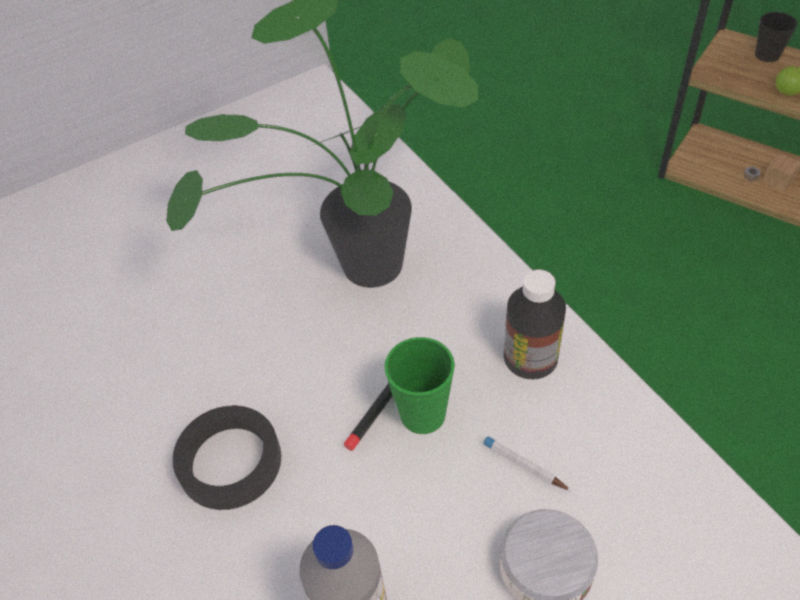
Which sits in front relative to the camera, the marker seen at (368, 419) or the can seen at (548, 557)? the can
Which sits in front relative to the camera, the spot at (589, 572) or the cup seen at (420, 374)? the spot at (589, 572)
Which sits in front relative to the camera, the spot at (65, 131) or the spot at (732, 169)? the spot at (65, 131)
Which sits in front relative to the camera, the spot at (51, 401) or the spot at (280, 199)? the spot at (51, 401)
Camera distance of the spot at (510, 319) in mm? 829 millimeters
